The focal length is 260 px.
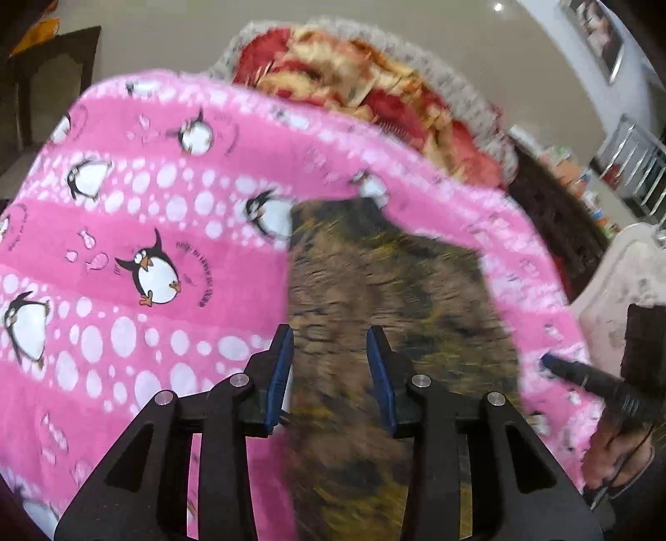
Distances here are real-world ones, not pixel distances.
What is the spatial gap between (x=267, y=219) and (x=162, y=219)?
0.087 m

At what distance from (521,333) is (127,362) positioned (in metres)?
0.427

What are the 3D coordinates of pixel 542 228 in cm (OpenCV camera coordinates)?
(106.0, -22.1, 93.8)

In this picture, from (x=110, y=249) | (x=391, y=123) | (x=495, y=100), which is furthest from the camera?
(x=495, y=100)

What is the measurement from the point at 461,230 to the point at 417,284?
13.8 cm

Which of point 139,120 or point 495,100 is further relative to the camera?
point 495,100

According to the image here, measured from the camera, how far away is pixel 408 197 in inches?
11.07

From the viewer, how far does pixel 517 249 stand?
16.27 inches

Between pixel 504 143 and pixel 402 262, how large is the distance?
46.10 inches

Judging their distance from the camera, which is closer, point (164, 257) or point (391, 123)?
point (164, 257)

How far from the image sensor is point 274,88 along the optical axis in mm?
325

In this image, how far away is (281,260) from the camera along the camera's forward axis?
0.197 m

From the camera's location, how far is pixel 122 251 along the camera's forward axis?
0.448 ft

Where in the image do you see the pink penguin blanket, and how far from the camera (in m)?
(124, 249), 0.138 m

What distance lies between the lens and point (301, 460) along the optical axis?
0.115 meters

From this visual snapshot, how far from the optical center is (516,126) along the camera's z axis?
105.8 centimetres

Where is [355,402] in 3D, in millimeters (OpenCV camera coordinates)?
(15, 78, 139)

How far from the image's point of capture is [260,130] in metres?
0.214
